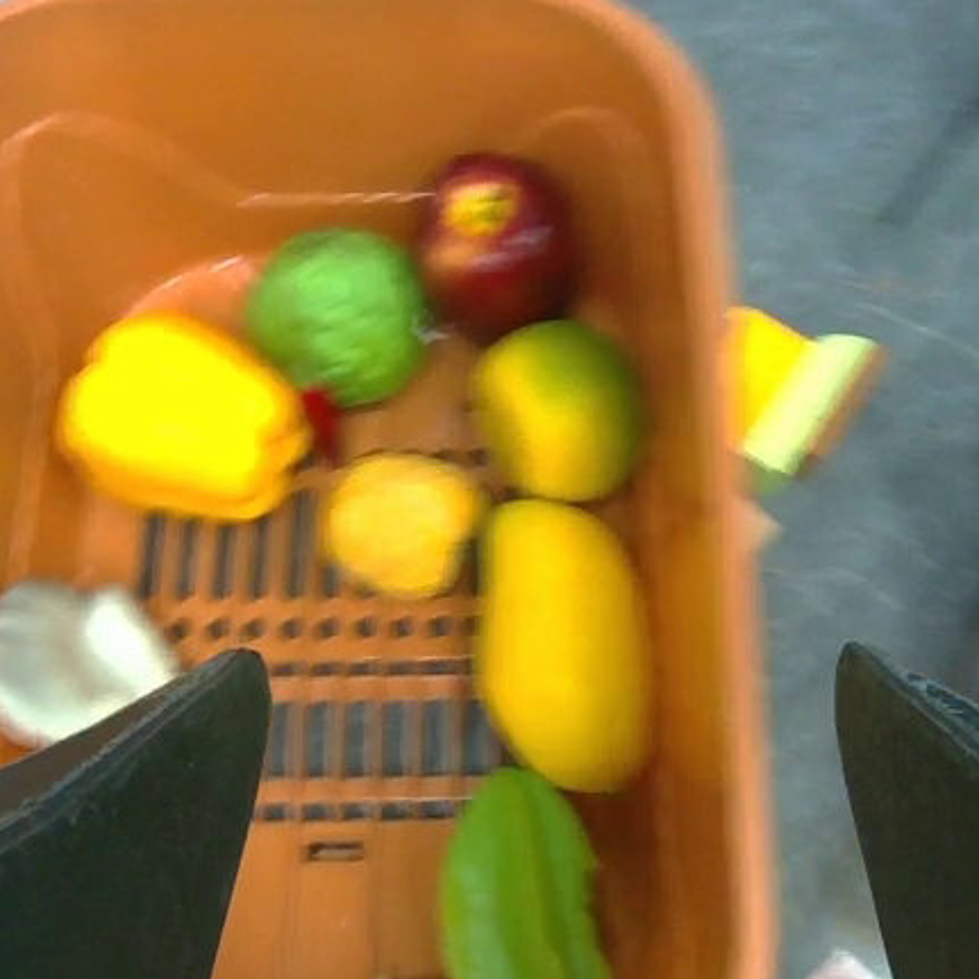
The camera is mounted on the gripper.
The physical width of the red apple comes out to 0.060 m.
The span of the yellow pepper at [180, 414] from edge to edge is 0.087 m.
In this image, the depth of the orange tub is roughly 0.382 m.
